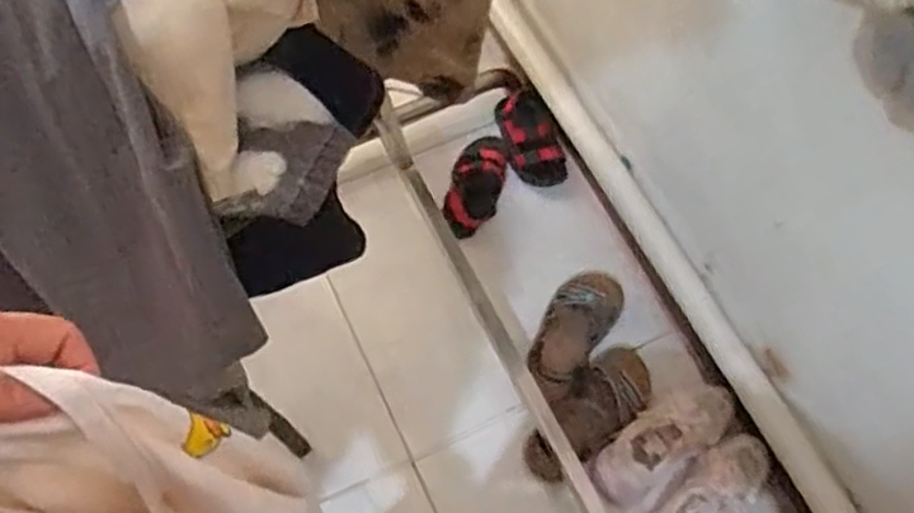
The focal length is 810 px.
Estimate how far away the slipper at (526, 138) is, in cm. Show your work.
Opposite edges: (517, 89), (549, 187)
True span across the line of sight ≈ 18.7 cm
Apparent span = √((549 − 517)² + (187 − 89)²) = 103 px
Distance from the camera = focal length × true span ÷ apparent span = 810 × 18.7 ÷ 103 = 147.1 cm
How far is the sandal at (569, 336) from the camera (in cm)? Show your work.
Opposite edges: (609, 274), (536, 383)
True span across the line of sight ≈ 21.4 cm
Apparent span = √((609 − 536)² + (383 − 274)²) = 131 px
Distance from the camera = focal length × true span ÷ apparent span = 810 × 21.4 ÷ 131 = 132.3 cm
